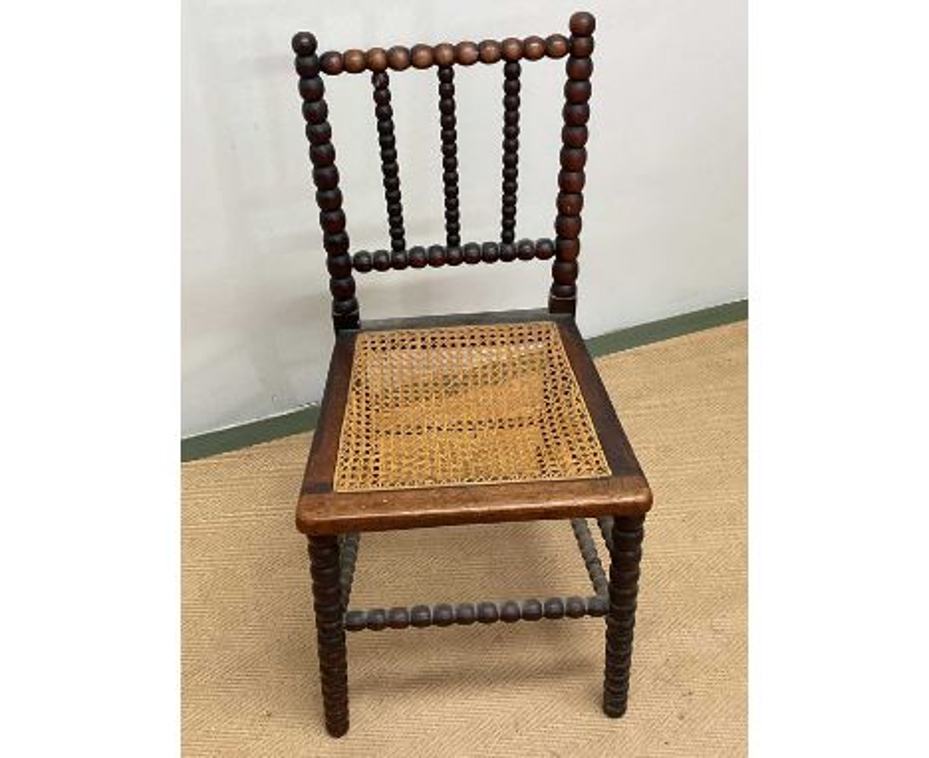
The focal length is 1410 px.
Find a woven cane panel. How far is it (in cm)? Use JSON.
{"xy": [465, 409], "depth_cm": 177.5}
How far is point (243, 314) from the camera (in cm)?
213.9
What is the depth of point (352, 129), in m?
2.020
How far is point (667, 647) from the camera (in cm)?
187.7
